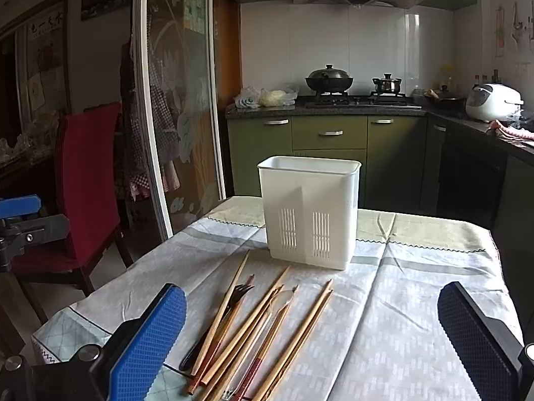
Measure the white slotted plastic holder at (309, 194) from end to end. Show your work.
True size ≈ 16.5 cm
Edge pixels: (302, 263), (309, 157)
Size in pixels = √((309 - 302)² + (263 - 157)²) = 106 px
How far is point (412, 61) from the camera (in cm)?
216.4
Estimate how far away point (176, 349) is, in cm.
31.9
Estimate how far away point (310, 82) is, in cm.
196.9
